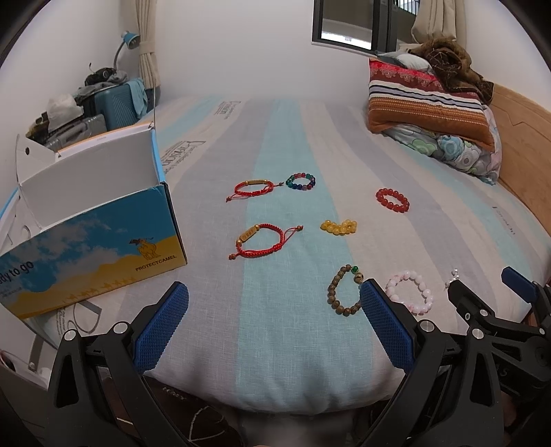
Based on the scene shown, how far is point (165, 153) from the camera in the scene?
532 millimetres

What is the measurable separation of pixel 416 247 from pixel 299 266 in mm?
210

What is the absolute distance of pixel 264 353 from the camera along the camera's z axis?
0.180 metres

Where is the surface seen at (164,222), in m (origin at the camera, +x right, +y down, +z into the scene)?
(-0.112, -0.004, 0.198)

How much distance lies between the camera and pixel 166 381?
0.146 m

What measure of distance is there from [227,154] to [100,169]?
1.055ft

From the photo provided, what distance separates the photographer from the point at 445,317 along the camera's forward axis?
0.645 ft

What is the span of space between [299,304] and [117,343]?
0.195 meters

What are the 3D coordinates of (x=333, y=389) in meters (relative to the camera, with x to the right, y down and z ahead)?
(0.057, 0.156, 0.152)

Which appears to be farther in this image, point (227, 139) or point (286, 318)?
point (227, 139)

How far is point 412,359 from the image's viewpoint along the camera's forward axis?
0.052 meters

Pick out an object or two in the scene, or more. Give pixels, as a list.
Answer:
- brown blanket [451,64]
- brown bracelet [344,291]

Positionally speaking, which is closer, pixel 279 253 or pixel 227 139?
pixel 279 253

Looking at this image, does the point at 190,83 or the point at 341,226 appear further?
the point at 190,83

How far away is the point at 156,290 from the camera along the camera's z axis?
21.7 centimetres

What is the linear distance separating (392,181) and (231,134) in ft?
1.736

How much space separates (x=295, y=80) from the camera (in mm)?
1059

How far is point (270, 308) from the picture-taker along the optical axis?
0.711 ft
